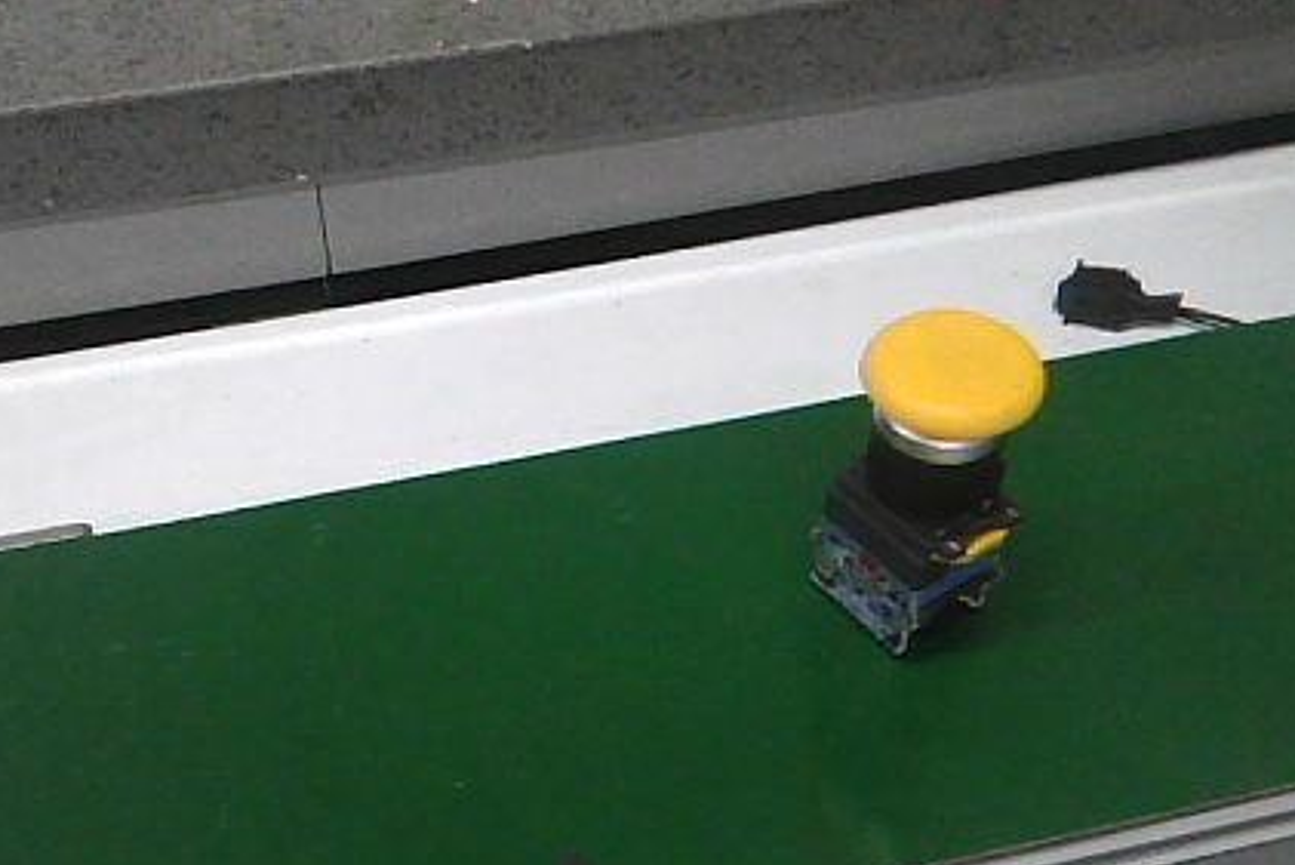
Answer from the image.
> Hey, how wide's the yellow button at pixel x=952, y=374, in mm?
About 36 mm, judging by the image.
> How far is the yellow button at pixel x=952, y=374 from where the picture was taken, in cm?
The camera is 31.3 cm from the yellow button at pixel x=952, y=374.
